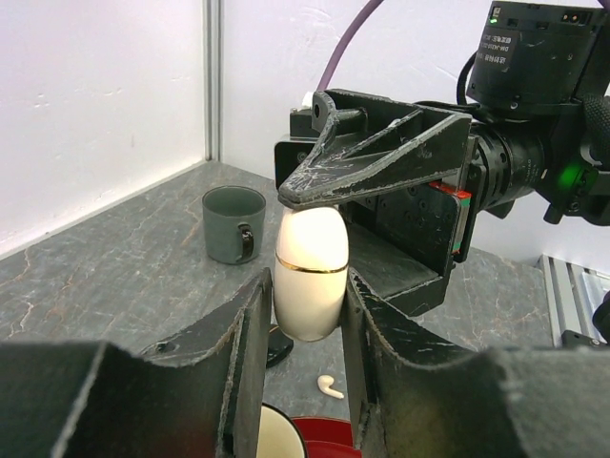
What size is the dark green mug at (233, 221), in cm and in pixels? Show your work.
Real span ~ 11.6 cm
Edge pixels: (233, 186), (233, 263)
Span in the image = 263 - 186 = 77 px
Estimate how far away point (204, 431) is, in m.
0.06
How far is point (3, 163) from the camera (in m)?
0.49
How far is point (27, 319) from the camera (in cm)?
42.0
